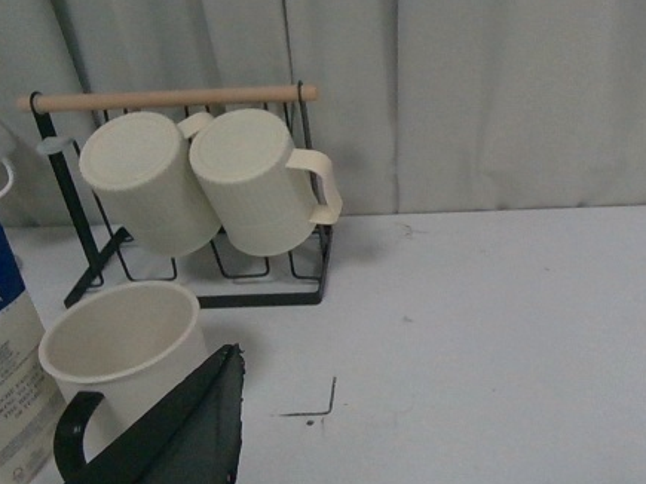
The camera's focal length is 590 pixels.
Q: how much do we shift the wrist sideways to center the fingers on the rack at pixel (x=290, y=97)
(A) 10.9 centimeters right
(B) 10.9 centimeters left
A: B
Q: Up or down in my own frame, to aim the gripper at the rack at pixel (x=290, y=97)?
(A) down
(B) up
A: A
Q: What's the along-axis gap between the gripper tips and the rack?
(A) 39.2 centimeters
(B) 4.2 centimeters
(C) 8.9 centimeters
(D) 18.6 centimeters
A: A
